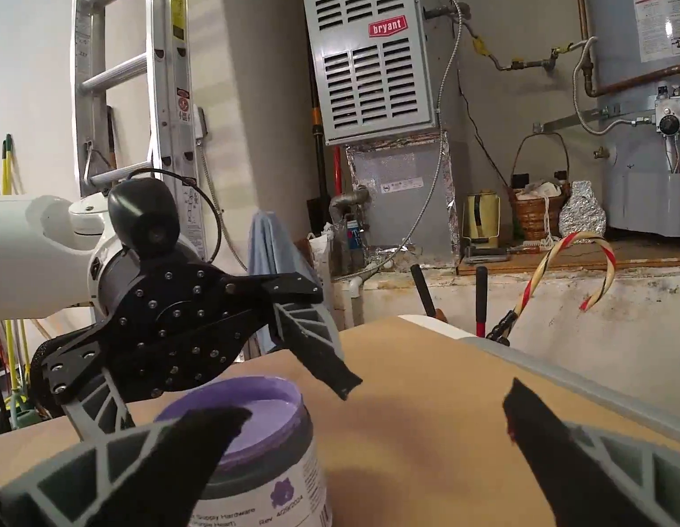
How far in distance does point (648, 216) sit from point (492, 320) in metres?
0.579

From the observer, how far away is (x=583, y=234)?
105.3 centimetres

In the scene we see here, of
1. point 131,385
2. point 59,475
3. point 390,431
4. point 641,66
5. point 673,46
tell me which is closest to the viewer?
point 59,475

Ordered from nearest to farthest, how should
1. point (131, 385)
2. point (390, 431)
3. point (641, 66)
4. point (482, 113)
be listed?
point (131, 385) < point (390, 431) < point (641, 66) < point (482, 113)

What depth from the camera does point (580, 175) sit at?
1568 millimetres

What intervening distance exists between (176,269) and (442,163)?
1.297 metres

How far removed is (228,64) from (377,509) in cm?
150.3

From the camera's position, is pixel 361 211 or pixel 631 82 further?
pixel 361 211

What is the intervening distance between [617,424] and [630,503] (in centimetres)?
21.8

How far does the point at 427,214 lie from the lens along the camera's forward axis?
1.467 meters

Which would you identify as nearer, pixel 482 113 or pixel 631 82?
pixel 631 82

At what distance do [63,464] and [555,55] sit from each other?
5.947 ft

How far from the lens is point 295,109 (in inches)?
69.00

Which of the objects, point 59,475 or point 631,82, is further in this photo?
point 631,82

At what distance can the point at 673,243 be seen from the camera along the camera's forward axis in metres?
1.209

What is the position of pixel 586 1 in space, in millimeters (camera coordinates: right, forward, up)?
(813, 1302, 890)

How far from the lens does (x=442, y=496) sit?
0.701 ft

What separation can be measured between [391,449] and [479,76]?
1855 mm

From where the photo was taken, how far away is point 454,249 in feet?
4.756

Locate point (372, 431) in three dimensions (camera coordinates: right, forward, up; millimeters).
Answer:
(21, 282, -114)

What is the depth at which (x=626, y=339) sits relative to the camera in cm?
112.9

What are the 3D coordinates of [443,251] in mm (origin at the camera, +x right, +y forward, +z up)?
(356, 1469, 49)

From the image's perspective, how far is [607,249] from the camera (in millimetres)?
1059
